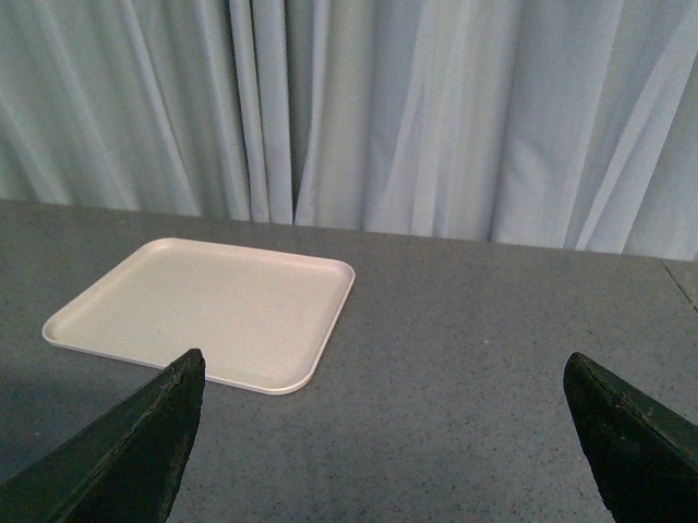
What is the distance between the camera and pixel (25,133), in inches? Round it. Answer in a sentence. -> Seen from the camera, pixel (25,133) lies at a depth of 28 in.
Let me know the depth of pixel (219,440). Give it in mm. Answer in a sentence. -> Relative to the camera, pixel (219,440) sits at a depth of 360 mm.
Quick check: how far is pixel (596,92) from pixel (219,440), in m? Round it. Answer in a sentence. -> The direct distance between pixel (596,92) and pixel (219,440) works out to 0.52 m.
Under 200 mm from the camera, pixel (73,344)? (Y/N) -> N
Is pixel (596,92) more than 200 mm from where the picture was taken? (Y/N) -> Y
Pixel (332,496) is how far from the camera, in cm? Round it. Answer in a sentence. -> In this image, the depth of pixel (332,496) is roughly 32 cm.
